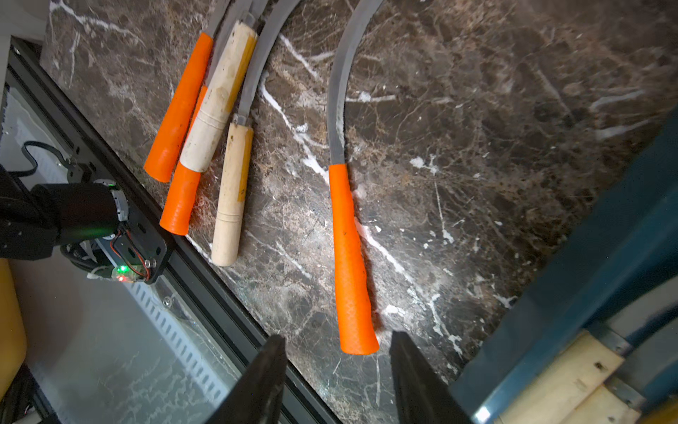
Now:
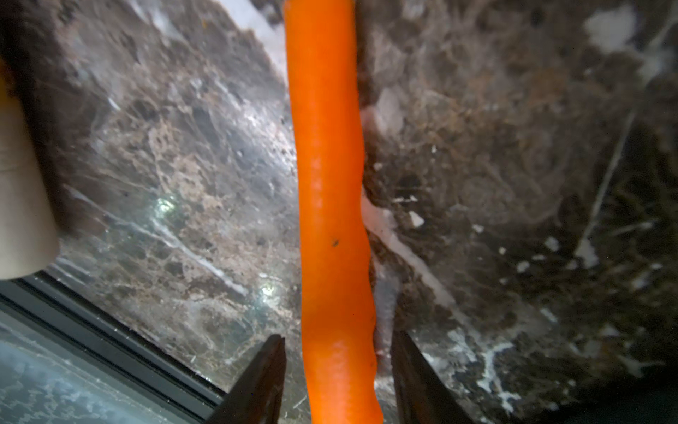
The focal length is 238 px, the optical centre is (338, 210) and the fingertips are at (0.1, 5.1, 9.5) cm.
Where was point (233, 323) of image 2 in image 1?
[303, 299]
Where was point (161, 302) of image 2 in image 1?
[269, 289]
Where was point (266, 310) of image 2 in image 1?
[319, 288]
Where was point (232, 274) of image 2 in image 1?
[305, 267]
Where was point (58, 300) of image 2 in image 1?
[222, 296]
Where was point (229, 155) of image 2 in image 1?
[309, 211]
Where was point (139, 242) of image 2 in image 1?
[268, 254]
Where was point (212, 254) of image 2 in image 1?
[298, 257]
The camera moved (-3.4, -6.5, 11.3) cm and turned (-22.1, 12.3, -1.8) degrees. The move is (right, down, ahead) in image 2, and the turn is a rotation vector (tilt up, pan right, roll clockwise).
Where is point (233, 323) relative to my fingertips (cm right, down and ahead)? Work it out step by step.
In image 1: (303, 299)
Lens distortion: small
Corrected for the turn = (303, 299) rotated by (22.1, -12.3, 1.8) degrees = (250, 203)
Parallax in y = 203 - 323 = -120 px
Pixels from centre = 203 - 210 = -7 px
Depth = (focal length · move down - pixels from centre · move ahead) / parallax = (238 · (-6.5) - (-7) · 11.3) / (-120) = (-1547 - (-79.1)) / (-120) = -1467.9 / (-120) = 12.2 cm
Right of the camera ≈ -5.4 cm
Down from the camera ≈ 5.4 cm
From the fingertips = (right, down, depth) - fingertips = (-5.4, 5.4, 12.2) - (0.1, 5.1, 9.5) = (-5.5, 0.3, 2.7) cm
If I closed now, would that point be between the fingertips? no
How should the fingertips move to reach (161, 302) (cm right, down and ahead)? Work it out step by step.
In image 1: (269, 289)
Lens distortion: small
Corrected for the turn = (269, 289) rotated by (22.1, -12.3, 1.8) degrees = (213, 194)
Parallax in y = 194 - 302 = -108 px
Pixels from centre = 194 - 210 = -16 px
Depth = (focal length · move down - pixels from centre · move ahead) / parallax = (238 · (-6.5) - (-16) · 11.3) / (-108) = (-1547 - (-180.8)) / (-108) = -1366.2 / (-108) = 12.7 cm
Right of the camera ≈ -9.4 cm
Down from the camera ≈ 4.6 cm
From the fingertips = (right, down, depth) - fingertips = (-9.4, 4.6, 12.7) - (0.1, 5.1, 9.5) = (-9.5, -0.5, 3.2) cm
If I closed now, would that point be between the fingertips? no
